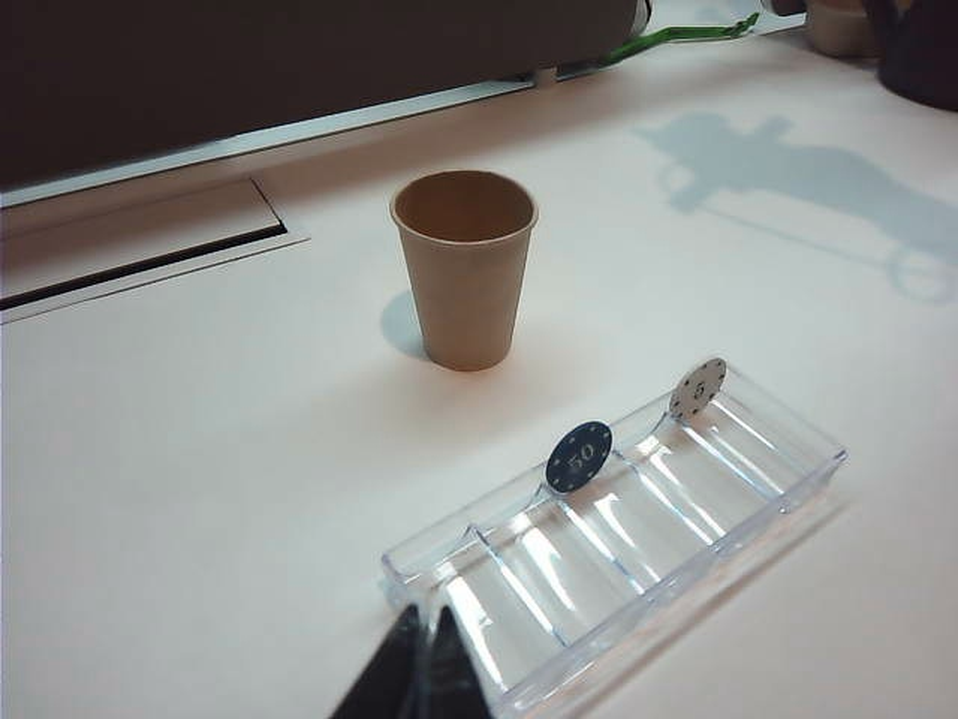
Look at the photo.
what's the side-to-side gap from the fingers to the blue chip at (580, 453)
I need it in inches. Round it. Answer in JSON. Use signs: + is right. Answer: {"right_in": 2}
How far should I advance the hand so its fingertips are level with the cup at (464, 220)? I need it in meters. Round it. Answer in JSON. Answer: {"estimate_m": 0.31}
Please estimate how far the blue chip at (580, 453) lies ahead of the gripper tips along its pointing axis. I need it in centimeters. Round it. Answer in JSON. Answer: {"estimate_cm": 18}
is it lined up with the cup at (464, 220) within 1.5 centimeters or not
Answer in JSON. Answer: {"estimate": false}
